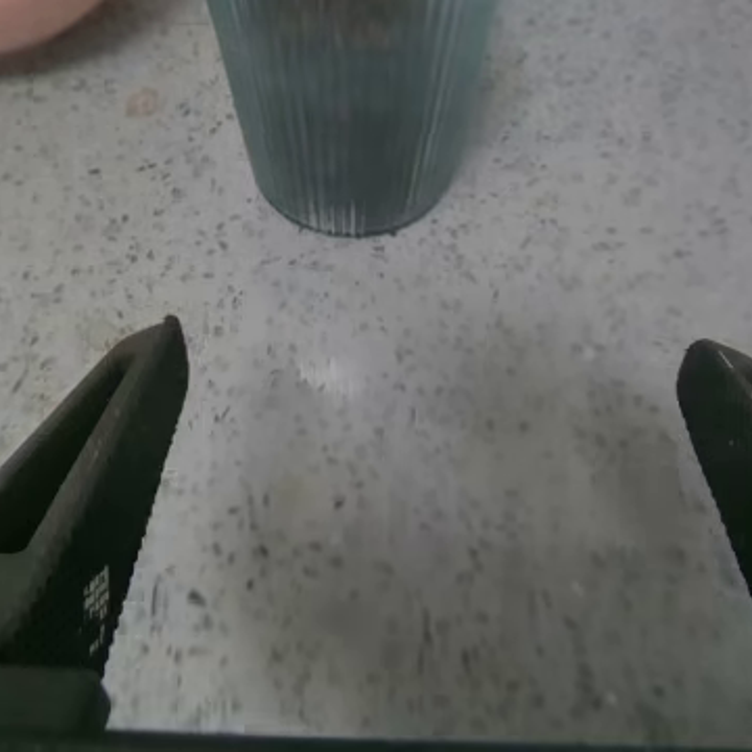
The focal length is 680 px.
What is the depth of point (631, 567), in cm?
17.9
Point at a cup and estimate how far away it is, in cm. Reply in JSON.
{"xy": [351, 105], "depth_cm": 18.1}
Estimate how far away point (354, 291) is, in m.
0.215
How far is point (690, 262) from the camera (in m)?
0.227
